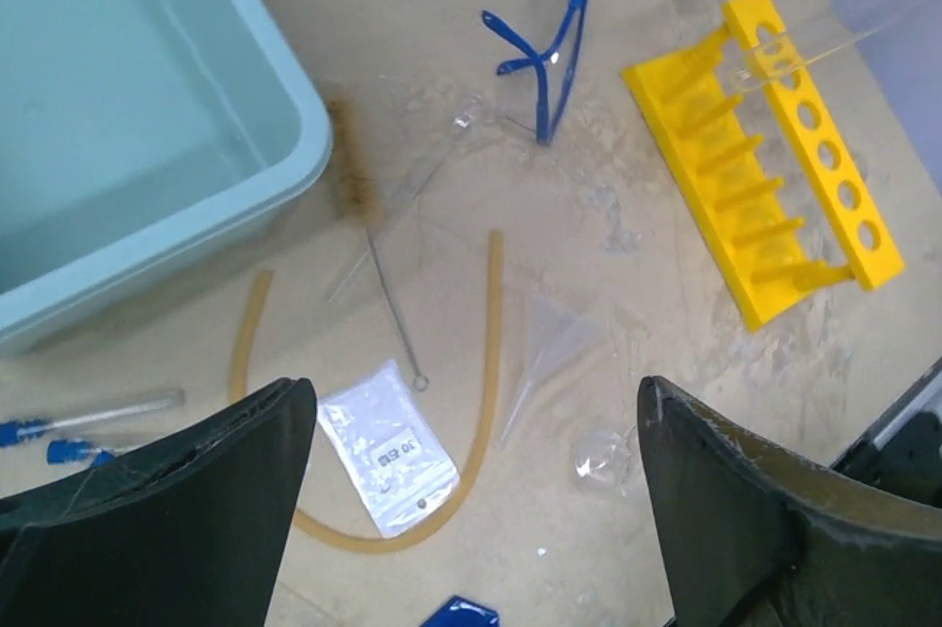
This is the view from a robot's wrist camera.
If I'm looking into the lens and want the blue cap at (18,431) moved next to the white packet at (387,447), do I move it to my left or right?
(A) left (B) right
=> A
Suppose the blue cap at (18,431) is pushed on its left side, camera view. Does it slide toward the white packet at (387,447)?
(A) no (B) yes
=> B
